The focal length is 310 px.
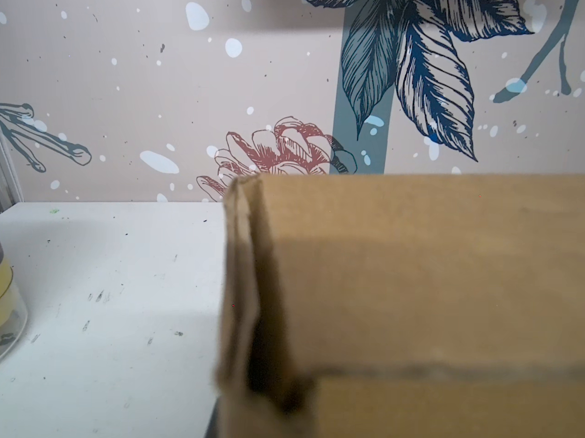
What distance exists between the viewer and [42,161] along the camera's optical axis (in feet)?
1.500

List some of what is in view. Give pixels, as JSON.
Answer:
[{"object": "cardboard", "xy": [466, 321]}]

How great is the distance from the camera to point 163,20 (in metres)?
0.415

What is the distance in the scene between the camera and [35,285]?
10.90 inches

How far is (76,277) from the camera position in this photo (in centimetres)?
29.4

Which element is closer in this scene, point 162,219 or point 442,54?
point 162,219

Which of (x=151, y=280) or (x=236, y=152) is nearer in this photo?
(x=151, y=280)

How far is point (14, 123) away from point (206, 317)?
1.507 ft

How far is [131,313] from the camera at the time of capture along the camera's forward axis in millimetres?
259

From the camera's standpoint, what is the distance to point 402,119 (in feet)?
1.688

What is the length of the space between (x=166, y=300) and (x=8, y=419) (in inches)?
5.37

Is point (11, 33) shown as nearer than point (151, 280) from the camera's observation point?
No

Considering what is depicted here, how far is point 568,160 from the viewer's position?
56.7 centimetres

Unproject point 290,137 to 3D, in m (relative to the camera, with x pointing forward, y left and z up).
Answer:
(0.501, 0.006, 0.119)

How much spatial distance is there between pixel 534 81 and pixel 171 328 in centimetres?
57.8

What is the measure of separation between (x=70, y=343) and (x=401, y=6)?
534 millimetres

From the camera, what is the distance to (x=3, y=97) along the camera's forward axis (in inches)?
16.27

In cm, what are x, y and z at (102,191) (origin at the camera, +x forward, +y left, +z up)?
(48.9, 32.6, 4.6)
